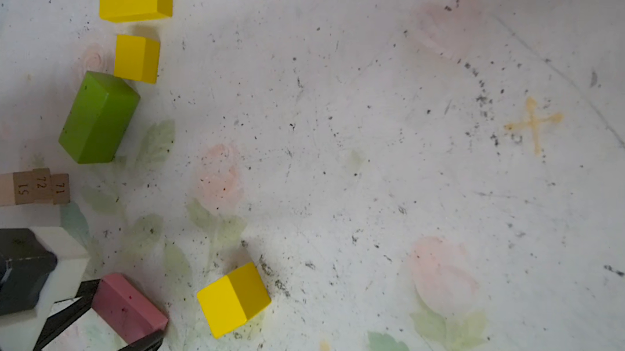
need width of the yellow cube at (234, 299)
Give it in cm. 4.1 centimetres
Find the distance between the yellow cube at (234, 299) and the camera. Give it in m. 0.240 metres or so.
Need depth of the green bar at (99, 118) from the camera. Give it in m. Roughly 0.288 metres.
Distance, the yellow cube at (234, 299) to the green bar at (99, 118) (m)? I get 0.162 metres.
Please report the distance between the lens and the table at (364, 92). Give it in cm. It's about 23.3 centimetres away.
